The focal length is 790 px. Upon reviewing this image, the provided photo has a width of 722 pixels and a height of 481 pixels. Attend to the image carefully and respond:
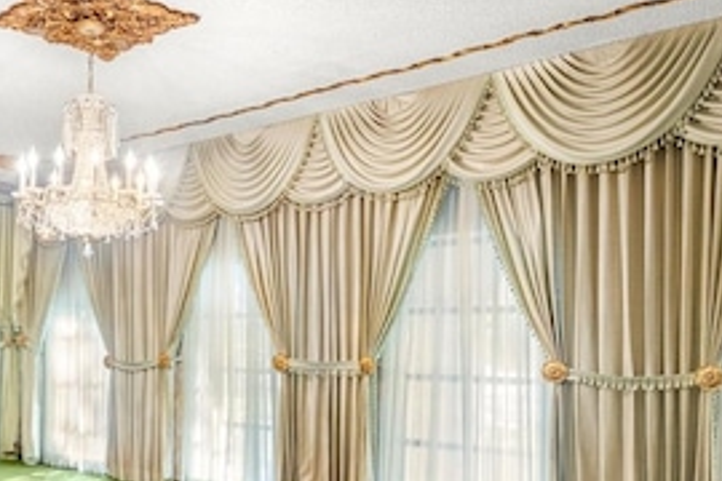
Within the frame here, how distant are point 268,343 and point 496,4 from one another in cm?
273

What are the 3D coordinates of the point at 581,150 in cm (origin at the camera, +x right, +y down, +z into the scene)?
(107, -42, 450)

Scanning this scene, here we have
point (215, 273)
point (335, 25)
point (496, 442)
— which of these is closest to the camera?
point (335, 25)

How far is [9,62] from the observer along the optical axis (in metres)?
4.12

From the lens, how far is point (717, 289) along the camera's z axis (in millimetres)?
4151

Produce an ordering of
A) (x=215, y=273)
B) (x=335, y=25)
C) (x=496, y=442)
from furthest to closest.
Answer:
(x=215, y=273) > (x=496, y=442) > (x=335, y=25)

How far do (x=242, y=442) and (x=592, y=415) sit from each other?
2.41 metres

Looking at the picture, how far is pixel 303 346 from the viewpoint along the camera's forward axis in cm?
534

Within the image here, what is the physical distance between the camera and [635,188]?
445cm

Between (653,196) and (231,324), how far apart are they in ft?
9.35

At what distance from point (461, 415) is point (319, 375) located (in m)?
0.96

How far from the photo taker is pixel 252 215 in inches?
223

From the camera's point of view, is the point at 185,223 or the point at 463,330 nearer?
the point at 463,330

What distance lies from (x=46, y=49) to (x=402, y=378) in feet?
9.27

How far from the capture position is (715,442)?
4.08m

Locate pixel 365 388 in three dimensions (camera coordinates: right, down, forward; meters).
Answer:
(0.01, 0.94, 5.06)

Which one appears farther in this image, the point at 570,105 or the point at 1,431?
the point at 1,431

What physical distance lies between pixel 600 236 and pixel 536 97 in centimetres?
82

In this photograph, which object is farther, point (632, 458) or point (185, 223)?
point (185, 223)

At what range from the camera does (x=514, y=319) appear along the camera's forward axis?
4.77 metres

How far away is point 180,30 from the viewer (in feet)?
12.8

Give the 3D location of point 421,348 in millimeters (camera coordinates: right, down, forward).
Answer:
(340, 678, 5018)

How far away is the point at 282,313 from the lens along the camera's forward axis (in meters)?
5.46
